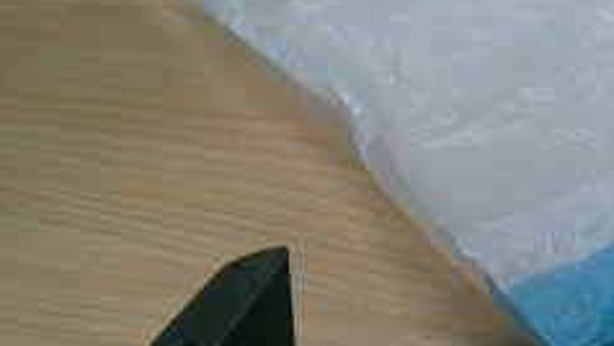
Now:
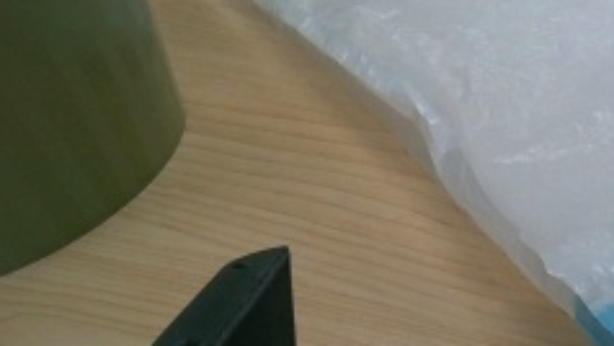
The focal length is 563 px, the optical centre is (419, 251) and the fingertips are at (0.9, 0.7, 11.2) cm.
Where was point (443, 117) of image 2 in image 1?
[368, 106]
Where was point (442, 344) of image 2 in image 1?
[368, 330]
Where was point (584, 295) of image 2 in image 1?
[496, 272]
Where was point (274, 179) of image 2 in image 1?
[210, 178]
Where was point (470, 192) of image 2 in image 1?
[393, 178]
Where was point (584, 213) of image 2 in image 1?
[505, 192]
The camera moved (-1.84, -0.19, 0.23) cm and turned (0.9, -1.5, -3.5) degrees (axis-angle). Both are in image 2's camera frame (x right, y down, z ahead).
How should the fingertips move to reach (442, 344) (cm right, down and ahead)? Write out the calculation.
Same point in image 1: (368, 330)
Lens distortion: small
With the camera's turn undone = (368, 330) rotated by (-0.9, 1.5, 3.5) degrees = (378, 336)
Shift in x = 378 - 442 = -64 px
Pixels from centre = 378 - 419 = -41 px
Depth = (focal length * move right - pixels from centre * move ahead) / shift = (563 * (-1.84) - (-41) * 0.23) / (-64) = (-1035.92 - (-9.43)) / (-64) = -1026.49 / (-64) = 16.0 cm
Right of the camera = (x - centre x) * depth / focal length = (442 - 419) * 16.0 / 563 = 0.7 cm
Down from the camera = (y - centre y) * depth / focal length = (344 - 251) * 16.0 / 563 = 2.6 cm
From the fingertips = (right, down, depth) - fingertips = (0.7, 2.6, 16.0) - (0.9, 0.7, 11.2) = (-0.2, 1.9, 4.8) cm
Between the fingers? no
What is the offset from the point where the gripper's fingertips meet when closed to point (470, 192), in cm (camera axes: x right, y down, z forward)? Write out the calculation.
Same point in image 1: (393, 178)
Lens distortion: small
With the camera's turn undone = (393, 178) rotated by (-0.9, 1.5, 3.5) degrees = (412, 186)
Shift in x = 412 - 470 = -58 px
Pixels from centre = 412 - 419 = -7 px
Depth = (focal length * move right - pixels from centre * move ahead) / shift = (563 * (-1.84) - (-7) * 0.23) / (-58) = (-1035.92 - (-1.61)) / (-58) = -1034.31 / (-58) = 17.8 cm
Right of the camera = (x - centre x) * depth / focal length = (470 - 419) * 17.8 / 563 = 1.6 cm
Down from the camera = (y - centre y) * depth / focal length = (192 - 251) * 17.8 / 563 = -1.9 cm
From the fingertips = (right, down, depth) - fingertips = (1.6, -1.9, 17.8) - (0.9, 0.7, 11.2) = (0.7, -2.6, 6.6) cm
Between the fingers? no
